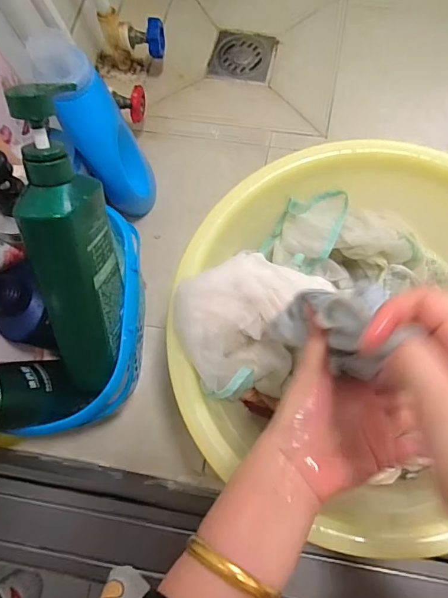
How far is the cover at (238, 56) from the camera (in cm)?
74.1
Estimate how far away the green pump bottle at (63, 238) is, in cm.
39.3
